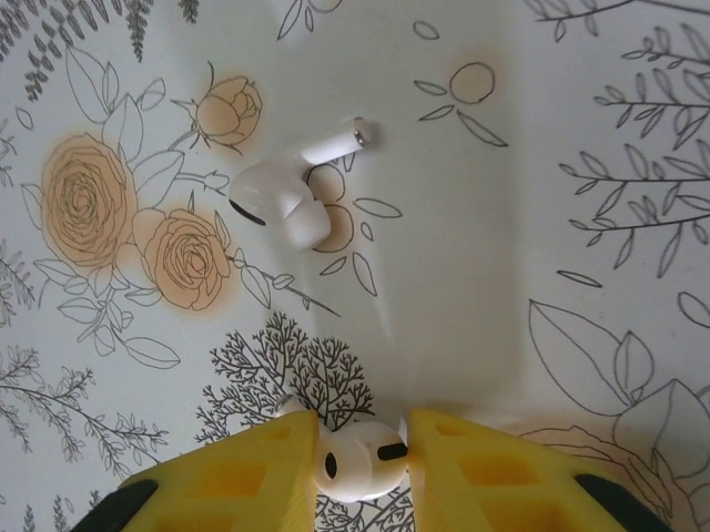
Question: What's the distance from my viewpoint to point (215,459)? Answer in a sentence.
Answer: Point (215,459) is at a depth of 7.0 cm.

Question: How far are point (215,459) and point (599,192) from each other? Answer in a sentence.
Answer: distance from point (215,459) to point (599,192) is roughly 8.1 cm

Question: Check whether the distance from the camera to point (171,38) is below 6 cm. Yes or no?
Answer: No.

